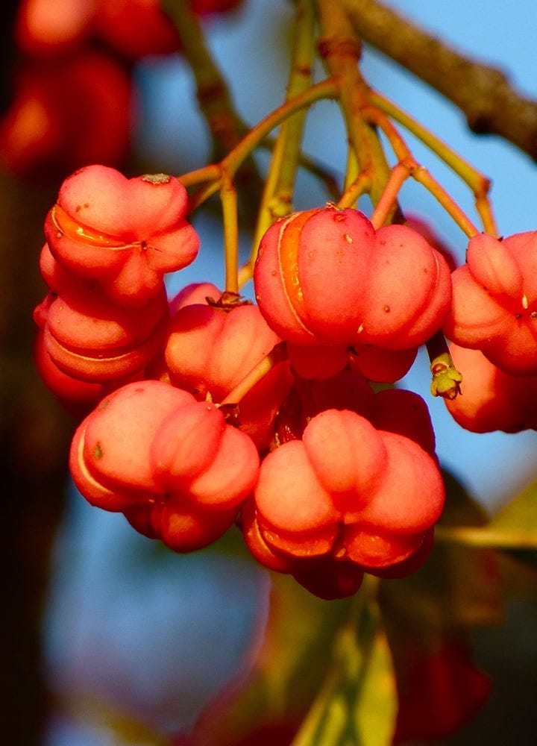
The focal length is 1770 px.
Query: Measure the width of the green stem @ column 263, row 131 from the image.
Result: Looks like 0.1 centimetres.
Query: What's the lobed fruit @ column 348, row 493's width?
Result: About 1.3 centimetres, judging by the image.
Query: Roughly how long would you say the red berry-like fruit @ column 350, row 282 is?
Result: 1.2 centimetres.
